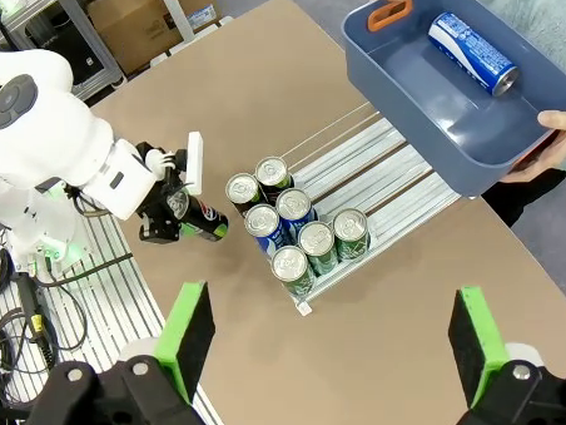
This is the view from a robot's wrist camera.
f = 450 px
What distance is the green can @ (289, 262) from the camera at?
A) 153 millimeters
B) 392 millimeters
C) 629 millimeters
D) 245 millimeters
C) 629 millimeters
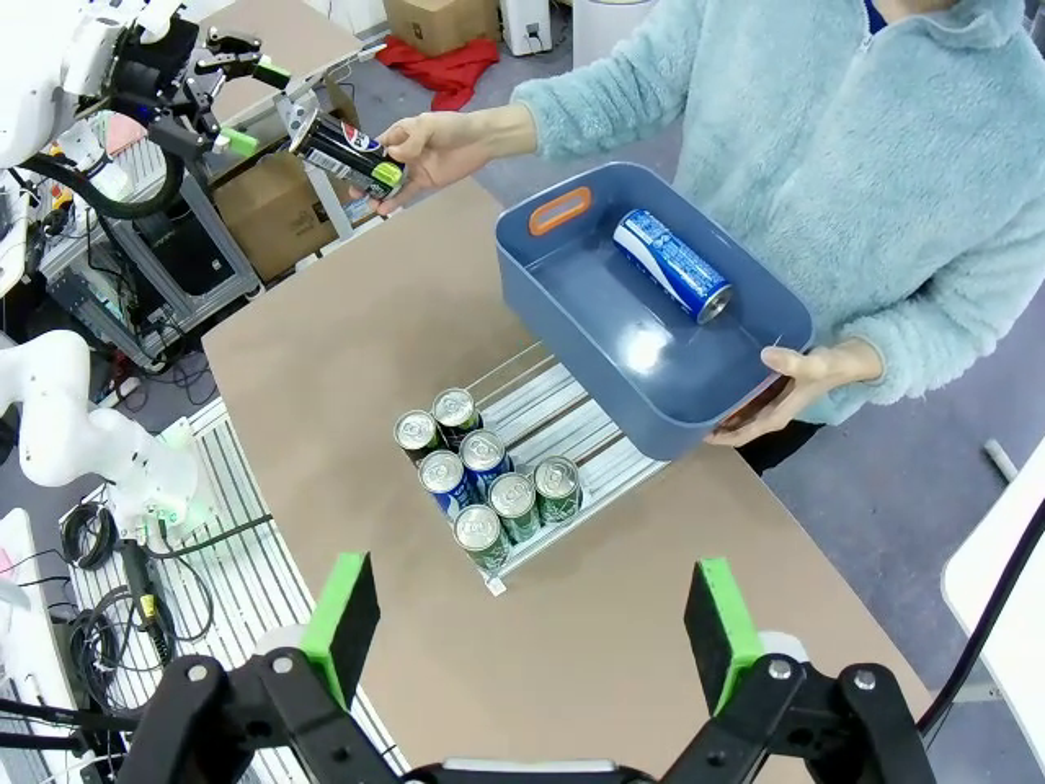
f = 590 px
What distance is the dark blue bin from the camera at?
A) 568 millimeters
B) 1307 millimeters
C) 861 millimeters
A) 568 millimeters
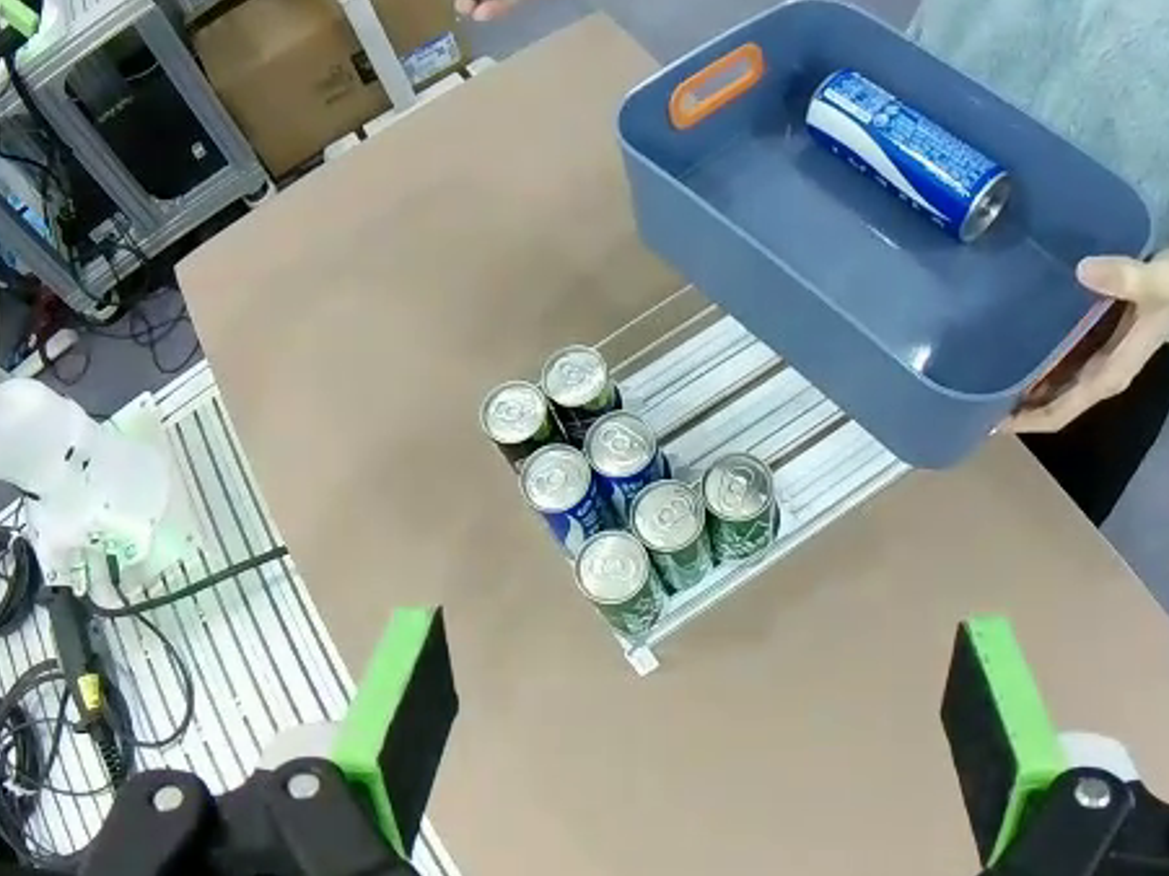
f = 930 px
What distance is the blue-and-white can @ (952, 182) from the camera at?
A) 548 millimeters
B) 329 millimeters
A) 548 millimeters
